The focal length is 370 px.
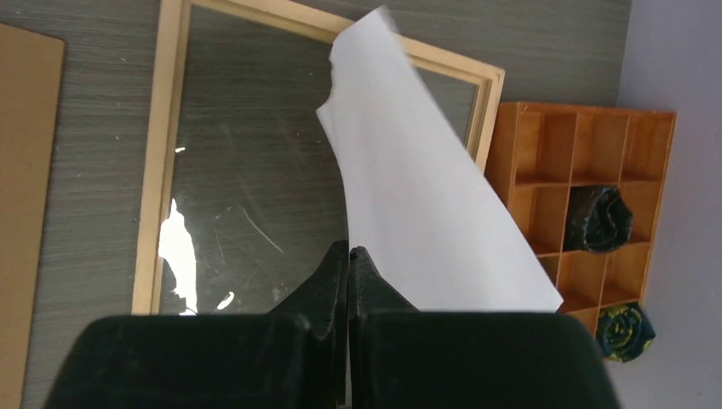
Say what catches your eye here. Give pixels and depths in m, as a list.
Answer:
- orange tray [587,112]: 0.419 m

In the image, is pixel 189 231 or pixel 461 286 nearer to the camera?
pixel 461 286

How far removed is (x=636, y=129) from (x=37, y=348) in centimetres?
71.0

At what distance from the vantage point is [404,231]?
0.277 meters

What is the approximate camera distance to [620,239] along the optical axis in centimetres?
44.2

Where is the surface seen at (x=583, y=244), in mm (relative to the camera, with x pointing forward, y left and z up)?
(439, -273, -42)

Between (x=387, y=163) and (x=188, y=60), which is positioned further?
(x=188, y=60)

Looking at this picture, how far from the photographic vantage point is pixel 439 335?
3.3 cm

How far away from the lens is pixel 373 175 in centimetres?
27.8

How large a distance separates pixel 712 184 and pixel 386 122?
43.9 centimetres

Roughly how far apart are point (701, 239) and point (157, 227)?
61.9cm

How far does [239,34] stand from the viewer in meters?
0.321

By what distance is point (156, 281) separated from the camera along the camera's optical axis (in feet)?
1.087

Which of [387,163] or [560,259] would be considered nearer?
[387,163]

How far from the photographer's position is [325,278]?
4.11 inches

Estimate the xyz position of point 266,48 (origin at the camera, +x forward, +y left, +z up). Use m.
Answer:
(0.331, 0.082, 0.145)

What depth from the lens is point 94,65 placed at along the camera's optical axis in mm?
290

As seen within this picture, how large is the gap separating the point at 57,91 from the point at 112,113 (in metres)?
0.039
